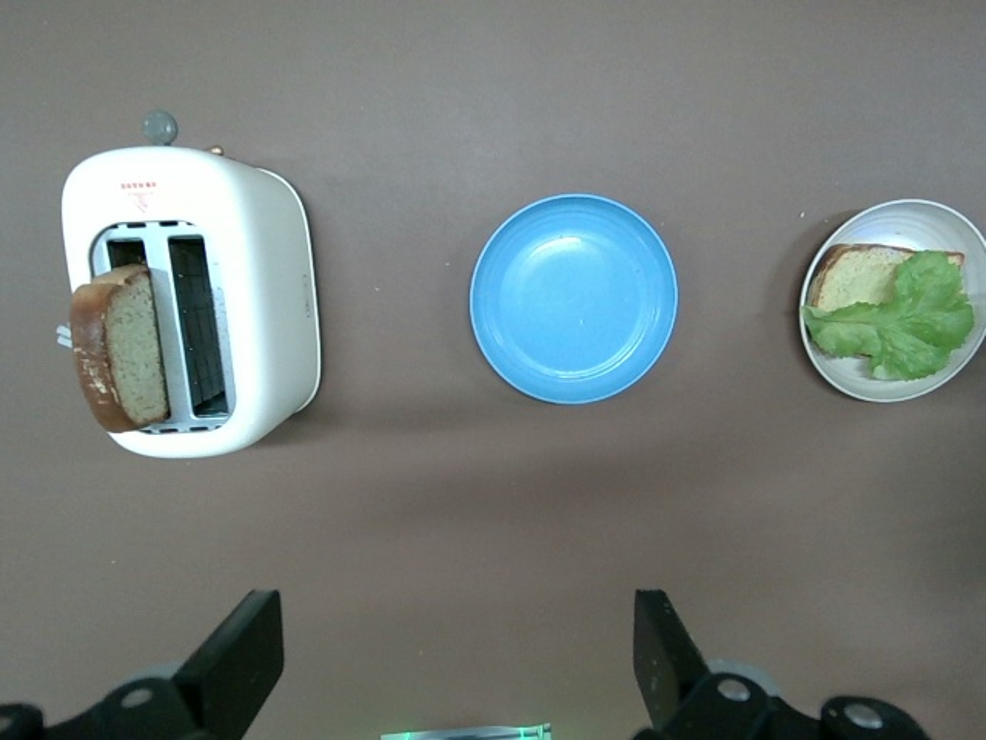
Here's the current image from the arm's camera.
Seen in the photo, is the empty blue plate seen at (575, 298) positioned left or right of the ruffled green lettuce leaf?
left
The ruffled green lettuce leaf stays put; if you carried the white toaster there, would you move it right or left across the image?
right
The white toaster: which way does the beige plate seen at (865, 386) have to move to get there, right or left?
left
